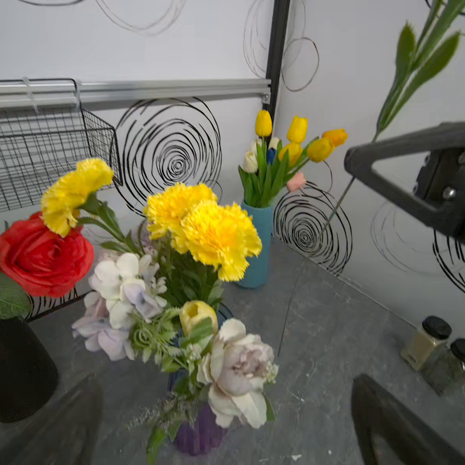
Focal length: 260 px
<question>If the items were numbered upward starting from the bottom of the picture, which of the yellow tulip bud at x=263, y=124 or the yellow carnation at x=222, y=239 gets the larger number?</question>
<answer>the yellow tulip bud</answer>
<question>Which half of the picture (right or left) would you mask so that the vase at x=5, y=364 stays visible?</question>
<answer>right</answer>
<question>With scissors working down from the picture's top, which of the vase at x=5, y=364 or the yellow tulip bud at x=263, y=124 do they reach first?</question>
<answer>the yellow tulip bud</answer>
<question>If the yellow tulip bud at x=263, y=124 and the vase at x=5, y=364 were packed into a tray keeping their left-to-right order from the photo, which end would the yellow tulip bud at x=263, y=124 go in, right or left?</question>
<answer>right</answer>
